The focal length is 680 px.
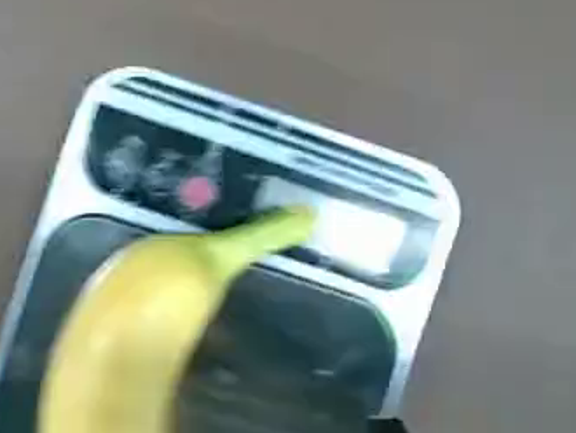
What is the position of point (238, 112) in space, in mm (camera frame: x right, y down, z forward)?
(-20, -40, 262)

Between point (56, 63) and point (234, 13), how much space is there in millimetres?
78

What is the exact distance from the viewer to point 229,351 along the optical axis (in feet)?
0.837

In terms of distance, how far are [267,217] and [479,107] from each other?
10.4 centimetres

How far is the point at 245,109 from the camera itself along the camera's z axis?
0.859 ft

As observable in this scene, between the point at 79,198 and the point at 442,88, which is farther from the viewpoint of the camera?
the point at 442,88

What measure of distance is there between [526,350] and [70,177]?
199mm

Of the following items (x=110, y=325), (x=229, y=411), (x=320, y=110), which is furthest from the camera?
(x=320, y=110)

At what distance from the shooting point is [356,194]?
0.265 meters

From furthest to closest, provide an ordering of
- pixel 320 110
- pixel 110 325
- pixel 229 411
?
pixel 320 110 → pixel 229 411 → pixel 110 325

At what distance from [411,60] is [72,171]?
0.148 metres

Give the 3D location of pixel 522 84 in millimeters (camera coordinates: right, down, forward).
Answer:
(97, -55, 293)

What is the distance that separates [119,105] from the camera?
264 millimetres

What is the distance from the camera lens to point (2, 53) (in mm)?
271

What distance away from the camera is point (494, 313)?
0.952 ft

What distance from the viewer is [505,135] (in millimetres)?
292

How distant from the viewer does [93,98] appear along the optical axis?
26.5cm

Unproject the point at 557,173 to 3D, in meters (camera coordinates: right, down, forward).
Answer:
(0.111, -0.018, 0.294)

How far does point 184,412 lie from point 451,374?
0.111m

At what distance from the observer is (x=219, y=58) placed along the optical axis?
28.0cm

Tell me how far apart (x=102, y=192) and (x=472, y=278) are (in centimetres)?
15.5

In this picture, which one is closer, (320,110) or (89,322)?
(89,322)

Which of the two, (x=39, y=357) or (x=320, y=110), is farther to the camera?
(x=320, y=110)
